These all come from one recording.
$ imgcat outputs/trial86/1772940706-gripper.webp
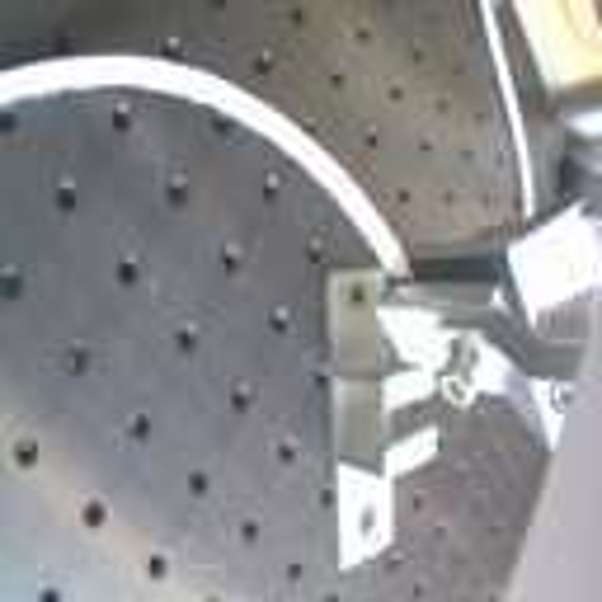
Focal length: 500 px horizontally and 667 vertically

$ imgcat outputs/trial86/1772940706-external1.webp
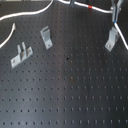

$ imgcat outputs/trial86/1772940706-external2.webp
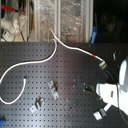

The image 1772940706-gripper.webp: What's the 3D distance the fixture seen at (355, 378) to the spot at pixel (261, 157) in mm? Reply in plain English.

Taking depth into account, the fixture seen at (355, 378) and the spot at pixel (261, 157) are 65 millimetres apart.

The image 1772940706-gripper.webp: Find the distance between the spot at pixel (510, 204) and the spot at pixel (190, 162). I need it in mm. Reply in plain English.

The estimated distance from the spot at pixel (190, 162) to the spot at pixel (510, 204) is 190 millimetres.

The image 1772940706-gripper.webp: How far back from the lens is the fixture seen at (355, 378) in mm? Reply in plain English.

From the lens, the fixture seen at (355, 378) is about 171 millimetres away.

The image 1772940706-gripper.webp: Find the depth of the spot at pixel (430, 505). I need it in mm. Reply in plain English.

The spot at pixel (430, 505) is at a depth of 218 millimetres.

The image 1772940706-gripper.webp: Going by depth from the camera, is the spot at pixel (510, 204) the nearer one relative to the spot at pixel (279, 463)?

no

